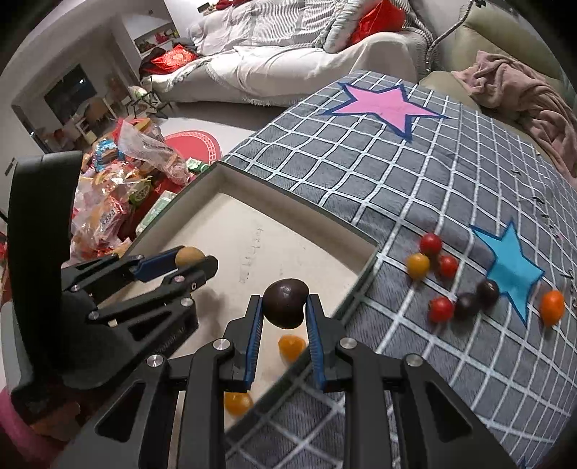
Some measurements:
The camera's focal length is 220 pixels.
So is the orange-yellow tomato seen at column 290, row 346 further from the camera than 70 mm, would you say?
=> Yes.
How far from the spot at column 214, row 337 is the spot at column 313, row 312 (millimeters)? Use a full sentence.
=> Going straight from the spot at column 313, row 312 to the spot at column 214, row 337 covers 119 mm.
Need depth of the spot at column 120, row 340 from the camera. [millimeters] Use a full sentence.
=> From the lens, the spot at column 120, row 340 is about 73 mm away.
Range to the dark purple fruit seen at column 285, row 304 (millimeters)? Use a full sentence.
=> Measured from the camera, the dark purple fruit seen at column 285, row 304 is 111 mm away.
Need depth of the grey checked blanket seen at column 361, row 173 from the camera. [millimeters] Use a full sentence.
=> From the viewpoint of this photo, the grey checked blanket seen at column 361, row 173 is 237 mm away.
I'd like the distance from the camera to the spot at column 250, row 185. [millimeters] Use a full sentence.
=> The spot at column 250, row 185 appears at a camera distance of 238 mm.
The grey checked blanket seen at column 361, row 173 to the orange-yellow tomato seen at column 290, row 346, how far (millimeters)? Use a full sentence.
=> The grey checked blanket seen at column 361, row 173 and the orange-yellow tomato seen at column 290, row 346 sit about 199 mm from each other.
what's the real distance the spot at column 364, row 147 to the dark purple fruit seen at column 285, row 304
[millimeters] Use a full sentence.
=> The distance of the spot at column 364, row 147 from the dark purple fruit seen at column 285, row 304 is about 242 mm.
